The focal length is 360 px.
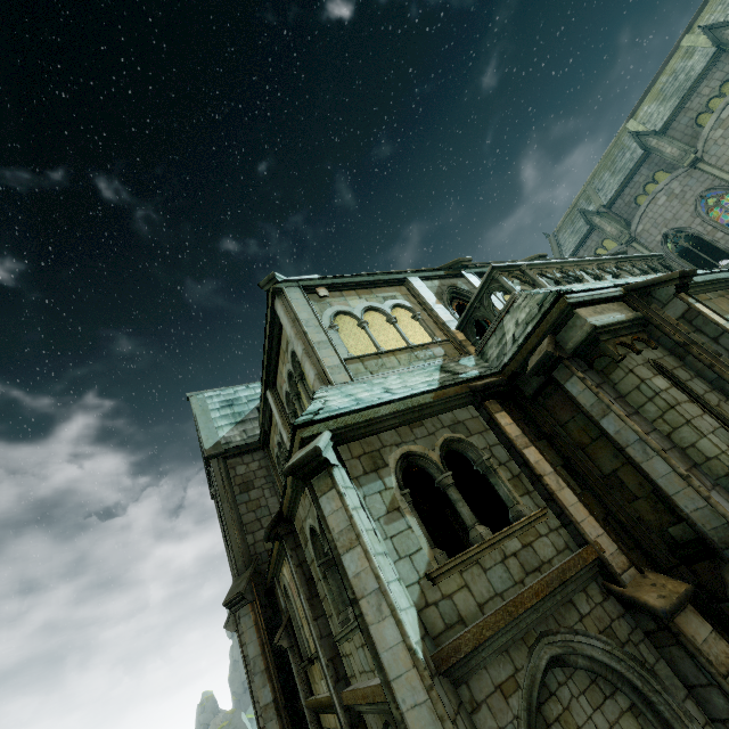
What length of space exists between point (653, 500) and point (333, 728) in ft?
28.8

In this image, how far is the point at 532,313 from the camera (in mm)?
7660

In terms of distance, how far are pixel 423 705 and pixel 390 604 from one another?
1002 mm

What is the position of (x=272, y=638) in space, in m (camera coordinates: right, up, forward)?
(-3.03, -9.07, 12.06)

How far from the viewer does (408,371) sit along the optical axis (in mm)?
9031

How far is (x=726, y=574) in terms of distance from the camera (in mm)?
5223

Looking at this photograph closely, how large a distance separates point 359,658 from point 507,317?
7.62m

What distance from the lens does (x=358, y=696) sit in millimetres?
5605

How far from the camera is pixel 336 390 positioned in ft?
26.2

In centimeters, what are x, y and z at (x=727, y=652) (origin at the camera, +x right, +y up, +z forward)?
(493, -391, 496)

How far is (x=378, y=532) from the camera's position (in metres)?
5.46

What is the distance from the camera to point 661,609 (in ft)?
16.6

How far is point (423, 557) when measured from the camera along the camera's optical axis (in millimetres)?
5395

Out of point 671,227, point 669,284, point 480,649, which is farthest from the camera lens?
point 671,227

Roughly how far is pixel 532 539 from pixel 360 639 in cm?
320

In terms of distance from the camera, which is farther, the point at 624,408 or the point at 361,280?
the point at 361,280

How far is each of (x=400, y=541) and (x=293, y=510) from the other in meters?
3.37

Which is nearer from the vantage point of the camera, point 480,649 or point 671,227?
point 480,649

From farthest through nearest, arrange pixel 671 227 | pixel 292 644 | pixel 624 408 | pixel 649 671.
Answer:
pixel 671 227 > pixel 292 644 > pixel 624 408 > pixel 649 671

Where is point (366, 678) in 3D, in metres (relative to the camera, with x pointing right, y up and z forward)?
(0.03, -5.04, 5.85)

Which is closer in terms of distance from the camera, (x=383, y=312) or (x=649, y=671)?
(x=649, y=671)

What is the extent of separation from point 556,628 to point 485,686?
1405 mm

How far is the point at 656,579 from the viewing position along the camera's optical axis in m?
5.64
